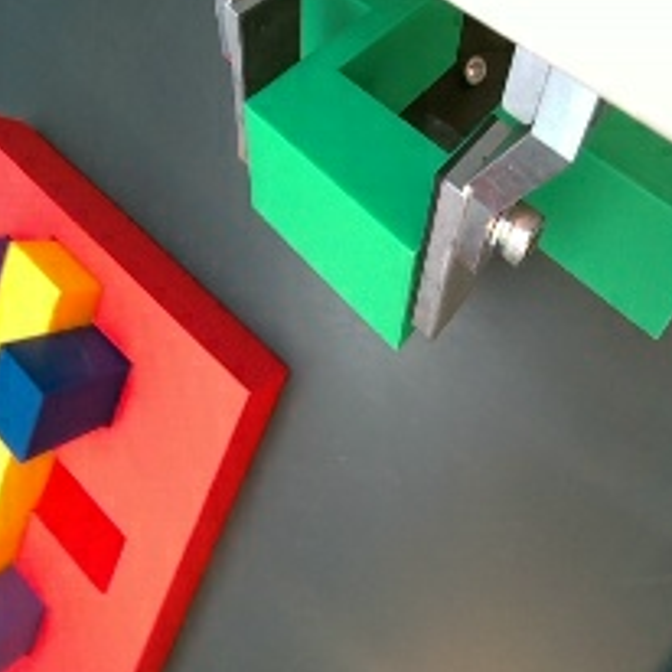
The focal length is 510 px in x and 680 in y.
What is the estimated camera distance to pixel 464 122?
251 mm

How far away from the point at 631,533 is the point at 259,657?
219 mm

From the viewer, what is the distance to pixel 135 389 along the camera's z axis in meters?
0.269

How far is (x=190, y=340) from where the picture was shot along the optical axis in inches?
10.08

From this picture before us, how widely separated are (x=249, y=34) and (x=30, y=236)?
206 millimetres

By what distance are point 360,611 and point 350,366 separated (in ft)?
0.354

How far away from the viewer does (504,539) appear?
272 mm

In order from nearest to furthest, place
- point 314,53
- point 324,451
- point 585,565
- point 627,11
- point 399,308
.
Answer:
point 627,11 → point 399,308 → point 314,53 → point 585,565 → point 324,451

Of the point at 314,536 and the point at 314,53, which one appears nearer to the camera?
the point at 314,53

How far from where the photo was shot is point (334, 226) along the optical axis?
0.143 m

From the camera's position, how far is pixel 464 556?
27.8cm

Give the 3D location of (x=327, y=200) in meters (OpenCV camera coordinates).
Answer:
(-0.002, -0.028, 0.141)

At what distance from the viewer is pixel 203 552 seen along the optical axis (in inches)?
12.07

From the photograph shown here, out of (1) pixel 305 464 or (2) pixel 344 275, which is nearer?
(2) pixel 344 275

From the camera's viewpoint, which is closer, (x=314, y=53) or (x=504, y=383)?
(x=314, y=53)

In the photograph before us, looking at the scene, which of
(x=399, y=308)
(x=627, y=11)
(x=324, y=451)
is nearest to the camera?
(x=627, y=11)

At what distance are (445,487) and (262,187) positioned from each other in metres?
0.172

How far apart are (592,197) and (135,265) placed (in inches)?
8.82

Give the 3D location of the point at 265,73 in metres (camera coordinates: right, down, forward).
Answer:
(-0.022, -0.061, 0.156)

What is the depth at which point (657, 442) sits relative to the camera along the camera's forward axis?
246 mm

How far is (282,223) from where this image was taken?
162 mm

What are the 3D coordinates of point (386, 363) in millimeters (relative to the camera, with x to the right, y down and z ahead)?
(27, 11, 282)

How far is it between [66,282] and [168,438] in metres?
0.079
